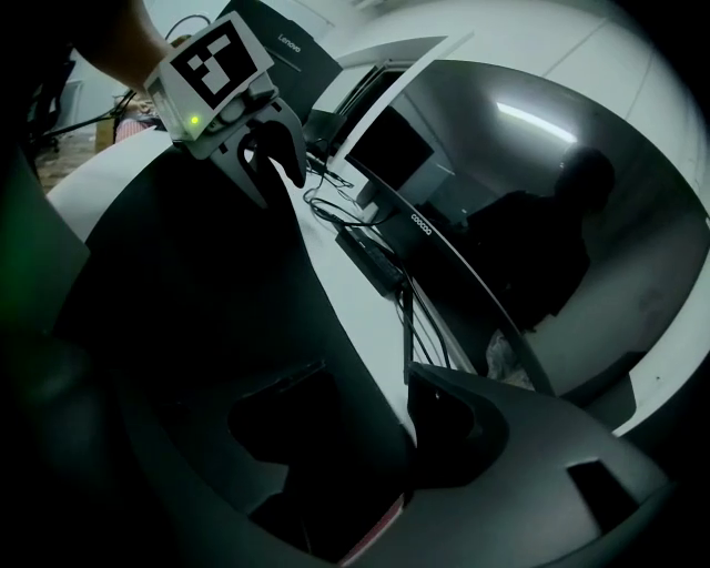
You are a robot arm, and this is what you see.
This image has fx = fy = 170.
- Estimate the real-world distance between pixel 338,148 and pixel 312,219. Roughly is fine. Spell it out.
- Seventy-one centimetres
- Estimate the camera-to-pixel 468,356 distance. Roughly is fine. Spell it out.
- Twenty-five centimetres
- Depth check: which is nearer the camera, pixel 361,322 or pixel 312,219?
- Pixel 361,322
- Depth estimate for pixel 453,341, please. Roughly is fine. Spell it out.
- Twenty-seven centimetres
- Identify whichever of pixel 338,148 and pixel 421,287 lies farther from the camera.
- Pixel 338,148
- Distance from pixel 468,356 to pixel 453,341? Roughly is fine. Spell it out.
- Four centimetres
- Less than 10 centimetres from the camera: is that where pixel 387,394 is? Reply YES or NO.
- NO
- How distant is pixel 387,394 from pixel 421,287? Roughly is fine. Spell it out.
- Twenty-two centimetres
